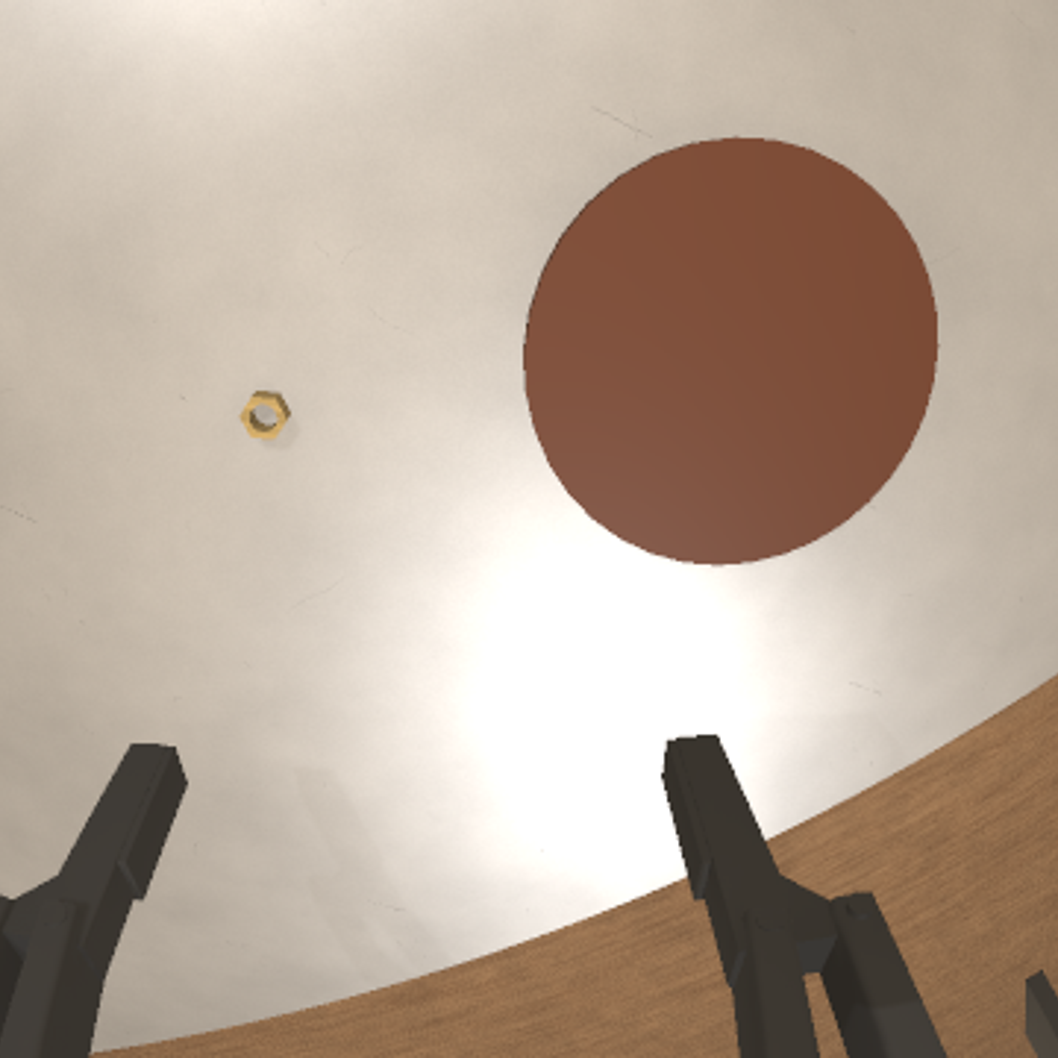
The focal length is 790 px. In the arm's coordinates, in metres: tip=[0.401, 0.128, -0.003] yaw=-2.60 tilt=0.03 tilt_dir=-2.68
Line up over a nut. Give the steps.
Nut: at (254, 421)
Where the gripper would land: (423, 612)
Error right in the picture ≈ -0.035 m
Error up in the picture ≈ 0.054 m
Picture right, in the arm's axes = (cos(yaw), sin(yaw)) = (cos(-2.60), sin(-2.60)) = (-0.857, -0.516)
Picture up, in the arm's axes = (-sin(yaw), cos(yaw)) = (0.516, -0.857)
Move = error right × picture right + error up × picture up = -0.035 × (-0.857, -0.516) + 0.054 × (0.516, -0.857) = (0.058, -0.028) m
New position = tip + move = (0.401, 0.128) + (0.058, -0.028) = (0.459, 0.100) m
Length of the move = √(0.058² + (-0.028)²) = 0.064 m
Lined up before the move (within 0.02 m)? 0.064 ≥ 0.02, so no
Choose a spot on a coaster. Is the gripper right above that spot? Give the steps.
Coaster: at (730, 351)
Where the gripper would land: (423, 612)
Error right in the picture ≈ 0.072 m
Error up in the picture ≈ 0.067 m
Picture right, in the arm's axes = (cos(yaw), sin(yaw)) = (cos(-2.60), sin(-2.60)) = (-0.857, -0.516)
Picture up, in the arm's axes = (-sin(yaw), cos(yaw)) = (0.516, -0.857)
Move = error right × picture right + error up × picture up = 0.072 × (-0.857, -0.516) + 0.067 × (0.516, -0.857) = (-0.027, -0.095) m
New position = tip + move = (0.401, 0.128) + (-0.027, -0.095) = (0.374, 0.033) m
Length of the move = √((-0.027)² + (-0.095)²) = 0.099 m
Lined up (within 0.02 m)? 0.099 ≥ 0.02, so no
